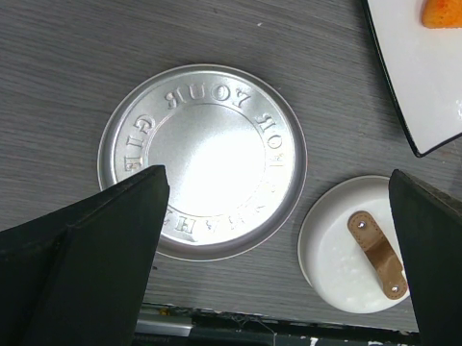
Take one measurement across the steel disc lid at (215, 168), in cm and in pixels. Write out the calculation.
Real size ≈ 14.2 cm
Edges: (140, 85), (273, 232)
Apparent size = √((273 − 140)² + (232 − 85)²) = 198 px
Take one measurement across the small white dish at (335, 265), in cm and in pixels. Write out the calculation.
Real size ≈ 10.1 cm
Edges: (337, 186), (360, 312)
Apparent size = √((360 − 337)² + (312 − 186)²) = 128 px
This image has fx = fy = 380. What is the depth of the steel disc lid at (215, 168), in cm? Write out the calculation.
Depth = focal length × real size ÷ apparent size = 380 × 14.2 ÷ 198 = 27.3 cm
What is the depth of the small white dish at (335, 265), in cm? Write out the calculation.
Depth = focal length × real size ÷ apparent size = 380 × 10.1 ÷ 128 = 30.0 cm
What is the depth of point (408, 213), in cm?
12.6
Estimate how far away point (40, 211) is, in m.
0.249
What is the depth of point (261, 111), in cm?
26.3
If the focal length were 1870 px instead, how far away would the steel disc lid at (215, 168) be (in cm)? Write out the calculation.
Depth = focal length × real size ÷ apparent size = 1870 × 14.2 ÷ 198 = 134.1 cm
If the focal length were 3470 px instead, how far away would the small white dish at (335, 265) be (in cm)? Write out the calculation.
Depth = focal length × real size ÷ apparent size = 3470 × 10.1 ÷ 128 = 273.8 cm
